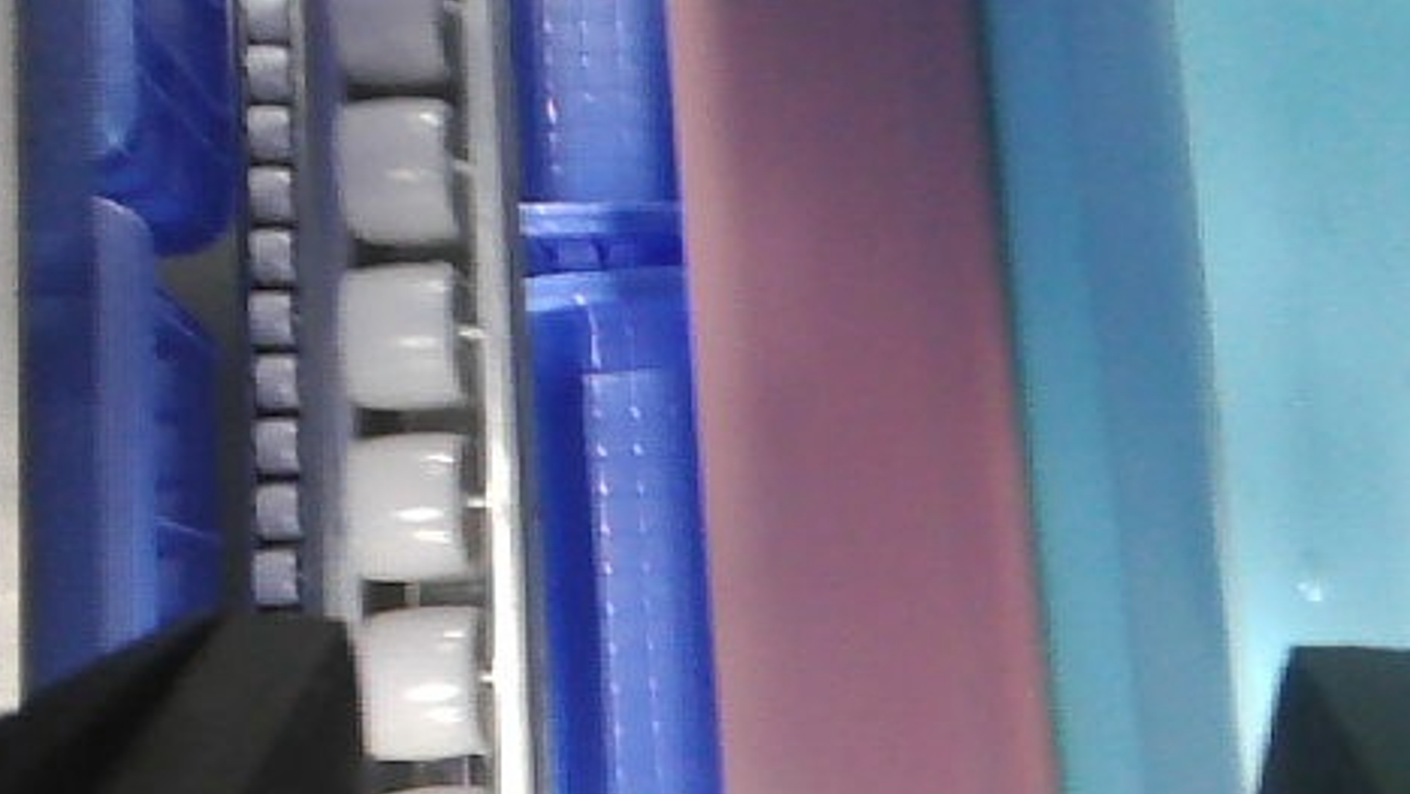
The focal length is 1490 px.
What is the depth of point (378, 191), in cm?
29.4
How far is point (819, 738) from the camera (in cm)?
19.2
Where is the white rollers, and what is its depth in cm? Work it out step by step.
Location: (412, 499)
Edges: (337, 483), (515, 475)
Apparent span = √((515 - 337)² + (483 - 475)²) = 178 px
Actual span ≈ 3.4 cm
Distance from the camera = focal length × actual span / apparent span = 1490 × 3.4 / 178 = 28.5 cm
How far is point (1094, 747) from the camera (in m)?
0.153
